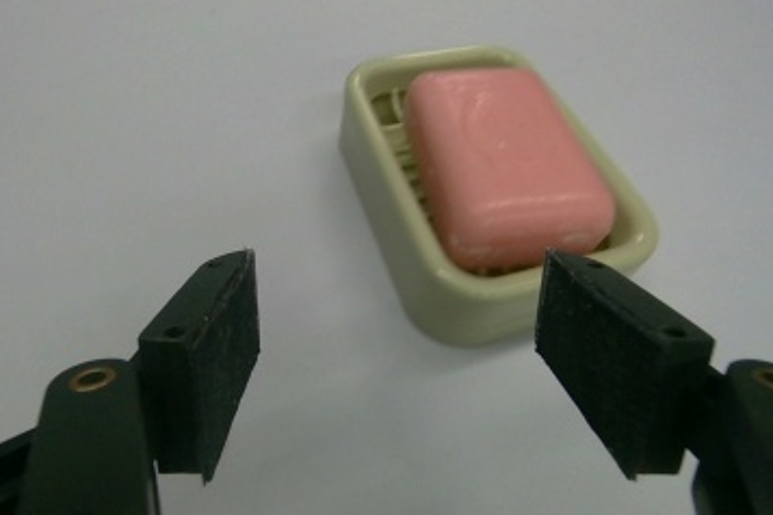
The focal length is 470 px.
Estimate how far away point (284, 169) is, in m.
0.20
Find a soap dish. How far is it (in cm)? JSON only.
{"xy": [468, 308], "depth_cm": 14.5}
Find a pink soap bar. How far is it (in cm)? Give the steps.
Position in the image: (518, 195)
Opposite edges: (424, 186), (578, 142)
Apparent span = √((578 - 424)² + (186 - 142)²) = 160 px
Physical span ≈ 5.4 cm
Depth = focal length × physical span / apparent span = 470 × 5.4 / 160 = 15.9 cm
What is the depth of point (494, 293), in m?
0.14
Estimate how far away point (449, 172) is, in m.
0.15
